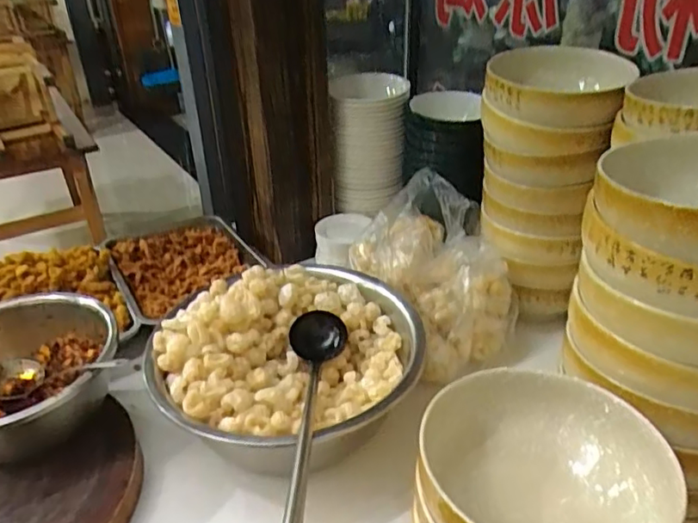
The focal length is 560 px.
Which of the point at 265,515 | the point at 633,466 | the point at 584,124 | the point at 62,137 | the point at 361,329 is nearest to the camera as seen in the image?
the point at 633,466

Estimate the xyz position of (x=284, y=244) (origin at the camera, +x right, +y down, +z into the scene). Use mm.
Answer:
(-129, -34, 1129)

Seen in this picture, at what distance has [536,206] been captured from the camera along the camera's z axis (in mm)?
833

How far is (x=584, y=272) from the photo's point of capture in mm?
537

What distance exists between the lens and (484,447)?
554 millimetres

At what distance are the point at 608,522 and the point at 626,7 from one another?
71.6cm

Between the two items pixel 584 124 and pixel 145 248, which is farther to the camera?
pixel 145 248

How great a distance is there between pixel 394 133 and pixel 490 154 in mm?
291

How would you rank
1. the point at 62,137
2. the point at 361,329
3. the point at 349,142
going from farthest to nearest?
the point at 62,137, the point at 349,142, the point at 361,329

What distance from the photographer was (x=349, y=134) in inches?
42.18

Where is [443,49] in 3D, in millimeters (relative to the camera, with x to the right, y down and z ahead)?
(189, -424, 1128)

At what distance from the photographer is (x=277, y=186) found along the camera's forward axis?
108.3cm

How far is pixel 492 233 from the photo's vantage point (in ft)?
3.041

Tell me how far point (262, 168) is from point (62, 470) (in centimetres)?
57.2

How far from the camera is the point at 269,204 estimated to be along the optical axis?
1068mm

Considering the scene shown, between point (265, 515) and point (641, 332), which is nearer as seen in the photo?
point (641, 332)

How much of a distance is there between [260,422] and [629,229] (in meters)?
0.427

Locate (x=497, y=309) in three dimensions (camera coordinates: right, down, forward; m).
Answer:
(0.225, 0.073, 0.858)

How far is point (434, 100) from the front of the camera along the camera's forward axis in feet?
3.470

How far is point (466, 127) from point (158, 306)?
606 mm

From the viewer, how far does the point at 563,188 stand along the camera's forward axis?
797mm

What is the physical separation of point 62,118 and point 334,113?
144.6 centimetres

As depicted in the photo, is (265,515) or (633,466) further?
(265,515)
